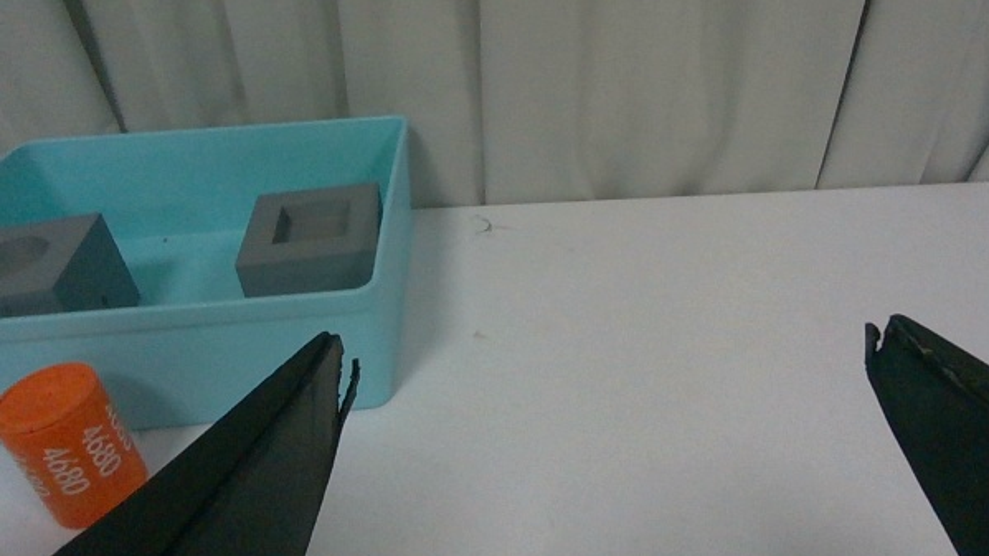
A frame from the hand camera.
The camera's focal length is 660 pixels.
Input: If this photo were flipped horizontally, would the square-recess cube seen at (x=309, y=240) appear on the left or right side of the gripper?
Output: Right.
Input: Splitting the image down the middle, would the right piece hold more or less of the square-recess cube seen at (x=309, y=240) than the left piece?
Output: Less.
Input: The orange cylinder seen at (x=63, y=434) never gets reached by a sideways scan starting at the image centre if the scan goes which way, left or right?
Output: Right.
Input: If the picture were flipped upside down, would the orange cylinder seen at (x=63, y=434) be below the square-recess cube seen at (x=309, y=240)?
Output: No.
